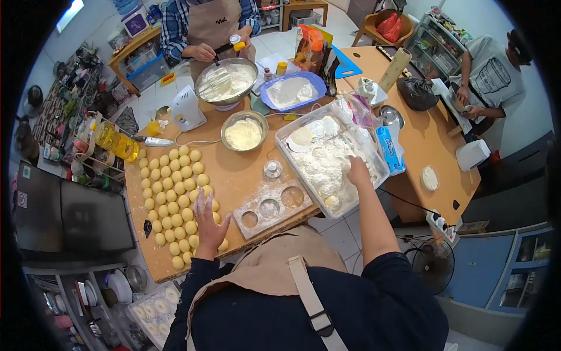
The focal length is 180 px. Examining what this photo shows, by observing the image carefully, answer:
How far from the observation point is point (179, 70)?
1709 mm

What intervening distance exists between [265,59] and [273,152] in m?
0.54

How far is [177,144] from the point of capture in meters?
0.66

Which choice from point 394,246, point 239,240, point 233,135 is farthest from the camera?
point 233,135

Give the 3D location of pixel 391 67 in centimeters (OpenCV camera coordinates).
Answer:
(45.6, -48.6, 54.8)

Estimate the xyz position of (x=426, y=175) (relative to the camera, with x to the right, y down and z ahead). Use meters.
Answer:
(0.636, -0.029, 0.622)

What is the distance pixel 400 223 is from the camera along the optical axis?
1170mm

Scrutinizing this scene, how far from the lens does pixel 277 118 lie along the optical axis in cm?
70.2

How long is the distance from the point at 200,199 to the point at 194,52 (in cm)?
58.8

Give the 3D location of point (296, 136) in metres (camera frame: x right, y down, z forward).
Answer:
(0.045, -0.169, 0.649)

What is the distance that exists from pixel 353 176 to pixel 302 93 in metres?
0.41

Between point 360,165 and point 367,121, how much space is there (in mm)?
262

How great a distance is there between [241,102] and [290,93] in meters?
0.22

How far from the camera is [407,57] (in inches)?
18.28

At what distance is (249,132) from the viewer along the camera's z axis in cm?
65.0

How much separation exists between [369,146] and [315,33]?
1.672 ft

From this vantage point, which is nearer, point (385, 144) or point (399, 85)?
point (385, 144)

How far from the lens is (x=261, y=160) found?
651 millimetres

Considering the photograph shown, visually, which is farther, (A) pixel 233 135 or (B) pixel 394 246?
(A) pixel 233 135

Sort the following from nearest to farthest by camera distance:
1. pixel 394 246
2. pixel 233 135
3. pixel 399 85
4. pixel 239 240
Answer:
1. pixel 394 246
2. pixel 239 240
3. pixel 233 135
4. pixel 399 85

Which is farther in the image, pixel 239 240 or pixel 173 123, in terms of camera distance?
pixel 173 123

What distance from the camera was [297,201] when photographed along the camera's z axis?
0.62m

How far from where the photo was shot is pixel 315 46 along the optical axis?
1.777 ft
